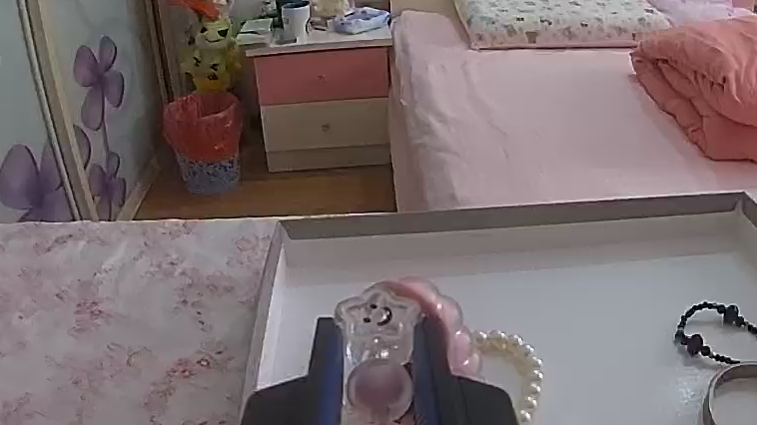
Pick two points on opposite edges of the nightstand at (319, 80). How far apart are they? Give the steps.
Actual span ≈ 46.9 cm
Endpoints: (316, 31), (325, 167)
Span in the image = √((325 - 316)² + (167 - 31)²) = 136 px
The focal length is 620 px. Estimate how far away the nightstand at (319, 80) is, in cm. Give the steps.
Depth = focal length × actual span / span in the image = 620 × 46.9 / 136 = 213.8 cm
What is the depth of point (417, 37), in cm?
190.6
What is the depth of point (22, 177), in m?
1.304
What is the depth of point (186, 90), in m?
2.198
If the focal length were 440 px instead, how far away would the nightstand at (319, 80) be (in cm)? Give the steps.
Depth = focal length × actual span / span in the image = 440 × 46.9 / 136 = 151.7 cm
